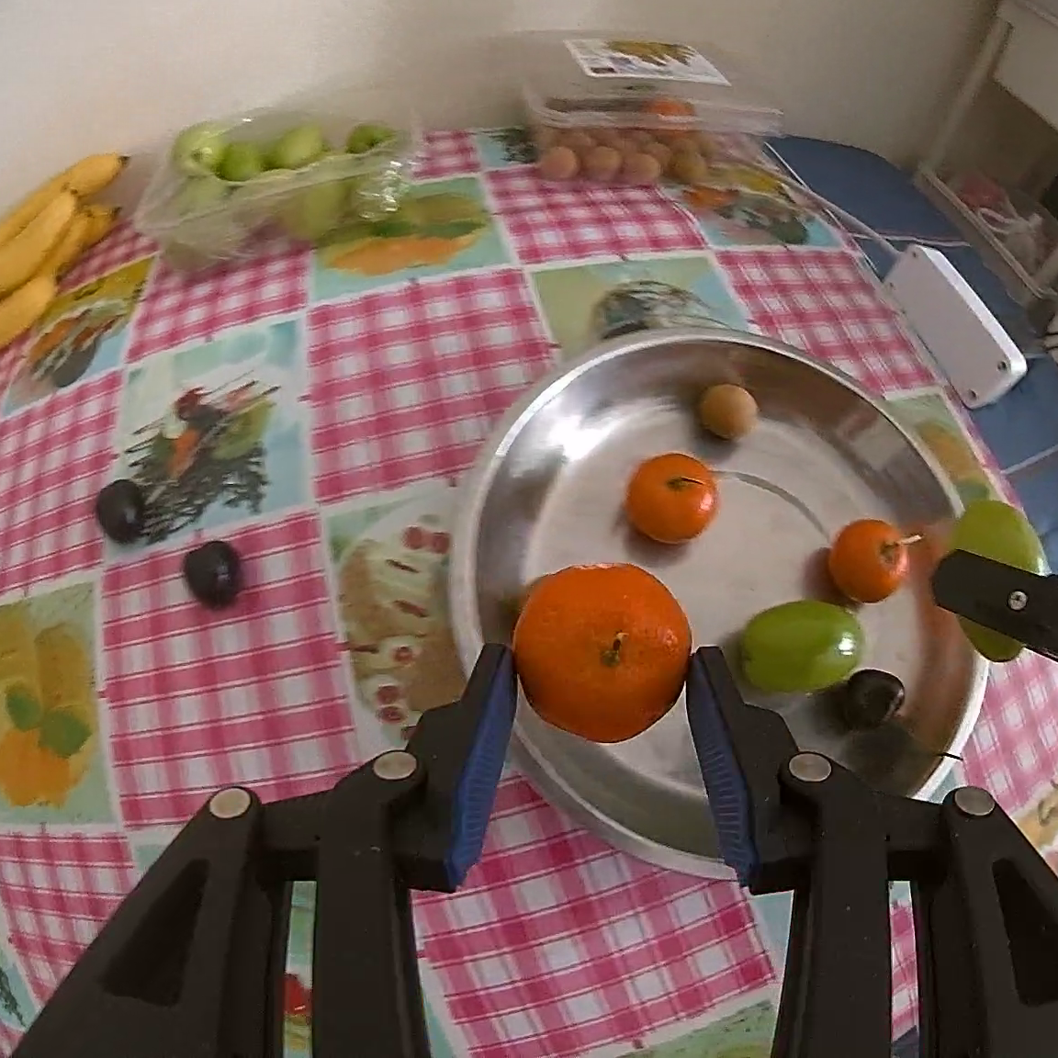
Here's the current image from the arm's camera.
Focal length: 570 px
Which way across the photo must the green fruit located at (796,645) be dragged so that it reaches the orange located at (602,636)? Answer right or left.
left

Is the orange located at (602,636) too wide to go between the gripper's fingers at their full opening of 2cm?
yes

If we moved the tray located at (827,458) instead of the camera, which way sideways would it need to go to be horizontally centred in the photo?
left

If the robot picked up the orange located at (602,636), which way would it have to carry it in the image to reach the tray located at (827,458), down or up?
up

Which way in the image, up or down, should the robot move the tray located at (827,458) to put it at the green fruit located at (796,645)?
down

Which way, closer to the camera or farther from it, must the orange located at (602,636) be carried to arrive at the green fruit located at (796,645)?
farther

